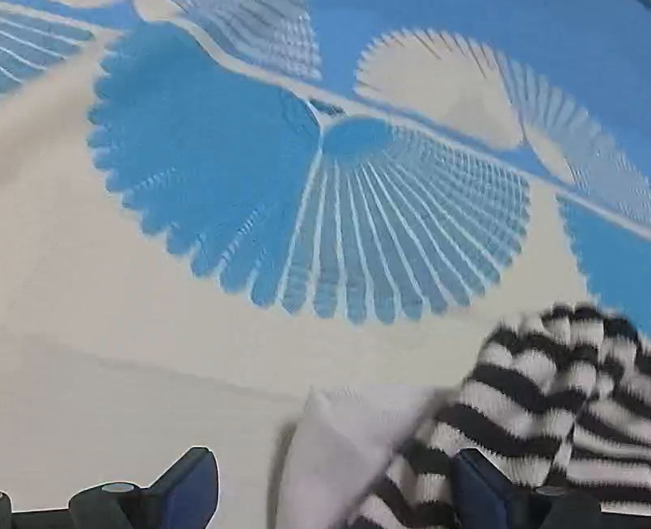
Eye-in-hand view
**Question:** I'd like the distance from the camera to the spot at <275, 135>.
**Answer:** Roughly 12.5 inches

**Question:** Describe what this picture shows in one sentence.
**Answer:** A gripper's two dark fingers are above a blue and cream patterned cloth, with a black-and-white striped knitted item and a plain white piece of fabric lying on it.

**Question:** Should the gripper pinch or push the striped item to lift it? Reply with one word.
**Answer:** Pinch

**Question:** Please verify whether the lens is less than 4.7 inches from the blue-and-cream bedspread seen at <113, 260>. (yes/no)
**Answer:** No

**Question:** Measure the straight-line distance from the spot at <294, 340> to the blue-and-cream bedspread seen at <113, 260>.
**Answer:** Roughly 3.3 inches

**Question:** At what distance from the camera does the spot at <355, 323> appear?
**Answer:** Roughly 10.5 inches

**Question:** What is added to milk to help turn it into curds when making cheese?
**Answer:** Rennet or an acid

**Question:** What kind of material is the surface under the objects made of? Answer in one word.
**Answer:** Fabric

